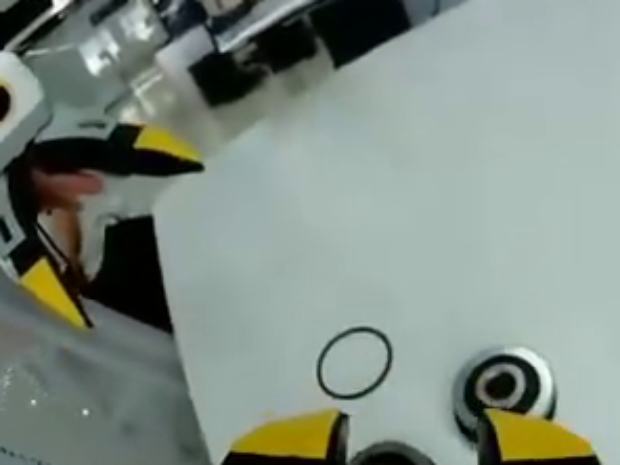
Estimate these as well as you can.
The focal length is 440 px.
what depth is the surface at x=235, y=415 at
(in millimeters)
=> around 241 millimeters
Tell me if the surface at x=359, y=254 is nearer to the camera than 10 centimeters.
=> no
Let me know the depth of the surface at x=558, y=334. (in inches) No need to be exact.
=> around 7 inches
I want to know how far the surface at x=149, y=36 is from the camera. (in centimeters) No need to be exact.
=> around 438 centimeters
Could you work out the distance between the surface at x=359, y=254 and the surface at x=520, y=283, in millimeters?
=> around 111 millimeters
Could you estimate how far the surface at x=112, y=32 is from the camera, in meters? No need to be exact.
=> around 4.26 meters
